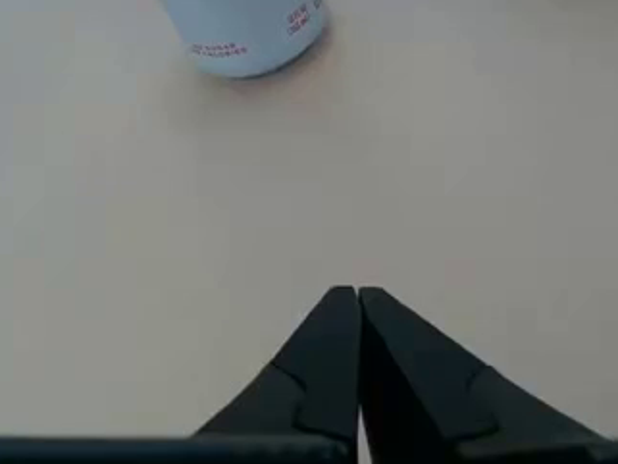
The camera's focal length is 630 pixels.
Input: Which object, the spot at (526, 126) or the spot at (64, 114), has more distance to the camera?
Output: The spot at (64, 114) is deeper.
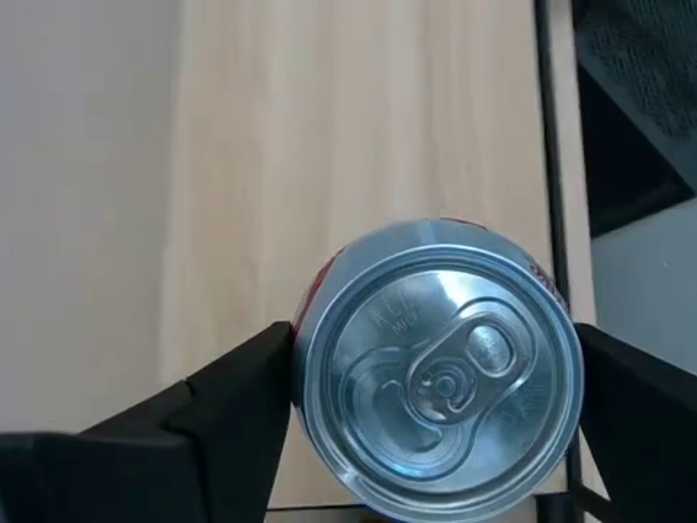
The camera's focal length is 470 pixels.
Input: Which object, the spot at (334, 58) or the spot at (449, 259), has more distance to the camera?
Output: The spot at (334, 58) is deeper.
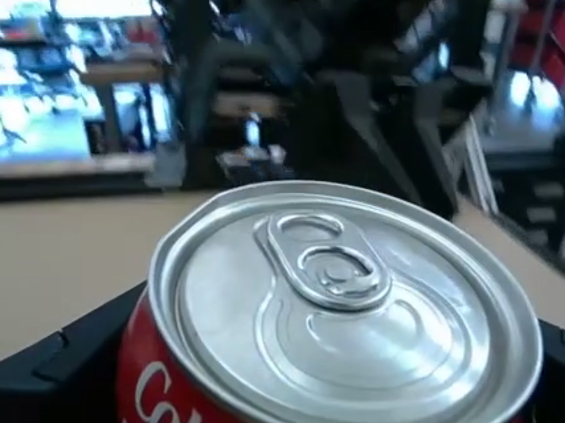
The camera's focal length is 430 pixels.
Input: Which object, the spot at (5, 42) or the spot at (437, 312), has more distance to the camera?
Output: The spot at (5, 42) is deeper.
